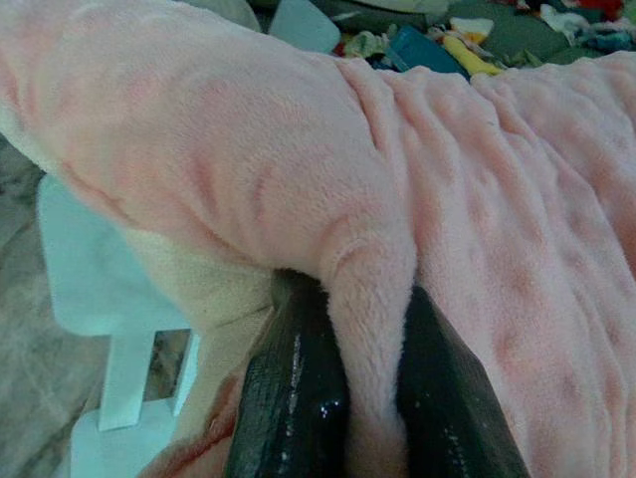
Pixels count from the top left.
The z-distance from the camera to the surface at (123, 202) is 10.2 centimetres.
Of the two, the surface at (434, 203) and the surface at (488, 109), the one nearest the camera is the surface at (434, 203).
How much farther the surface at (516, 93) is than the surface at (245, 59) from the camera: 8.3 centimetres.
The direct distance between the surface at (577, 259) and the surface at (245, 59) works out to 11.4 centimetres.
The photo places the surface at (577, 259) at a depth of 12.4 centimetres.
